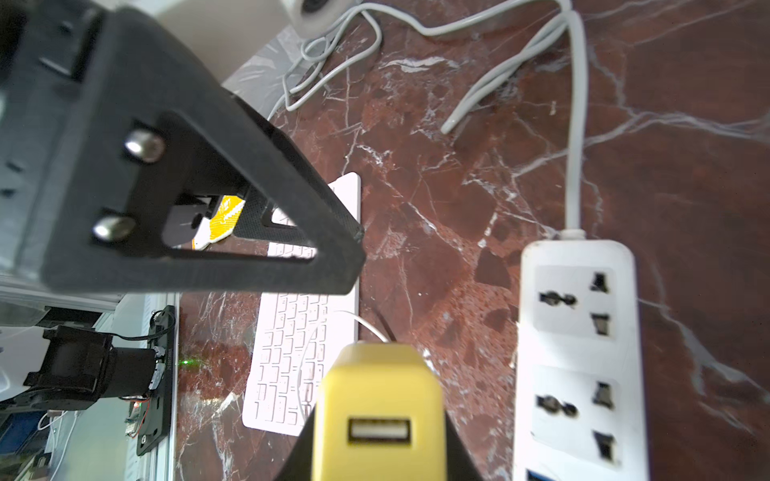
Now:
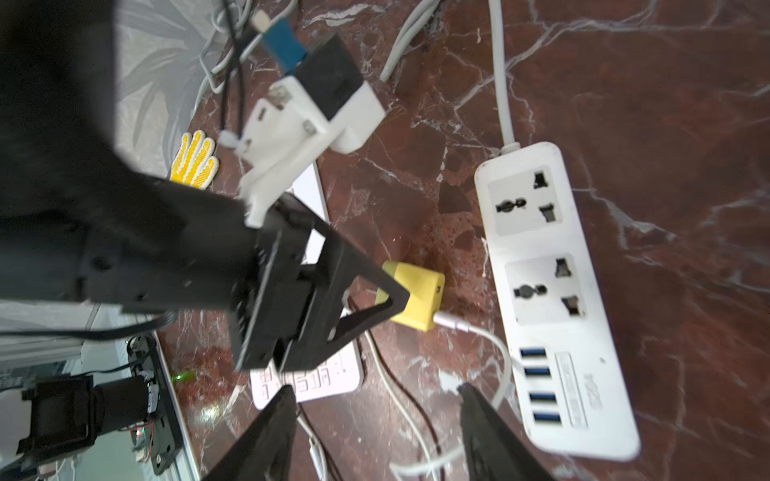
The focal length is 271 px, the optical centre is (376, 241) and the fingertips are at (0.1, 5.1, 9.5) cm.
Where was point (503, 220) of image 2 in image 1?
[544, 312]
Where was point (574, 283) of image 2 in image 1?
[614, 420]
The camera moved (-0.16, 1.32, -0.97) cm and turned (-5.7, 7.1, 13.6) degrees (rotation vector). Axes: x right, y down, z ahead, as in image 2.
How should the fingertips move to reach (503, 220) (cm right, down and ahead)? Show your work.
In image 1: (544, 312)
Lens distortion: small, but non-square pixels can throw off triangulation
Depth ≈ 16.7 cm
Right of the camera = (x - centre x) · depth / focal length = (503 - 376) · 16.7 / 271 = 7.8 cm
Down from the camera = (y - centre y) · depth / focal length = (220 - 241) · 16.7 / 271 = -1.3 cm
From the fingertips = (right, down, depth) - fingertips = (7.8, -1.3, 16.7) - (0.1, 5.1, 9.5) = (7.7, -6.4, 7.2) cm
Between the fingers? no
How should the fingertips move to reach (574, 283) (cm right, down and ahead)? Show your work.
In image 1: (614, 420)
Lens distortion: small, but non-square pixels can throw off triangulation
Depth ≈ 14.5 cm
Right of the camera = (x - centre x) · depth / focal length = (574 - 376) · 14.5 / 271 = 10.6 cm
Down from the camera = (y - centre y) · depth / focal length = (283 - 241) · 14.5 / 271 = 2.2 cm
From the fingertips = (right, down, depth) - fingertips = (10.6, 2.2, 14.5) - (0.1, 5.1, 9.5) = (10.5, -2.9, 5.0) cm
Between the fingers? no
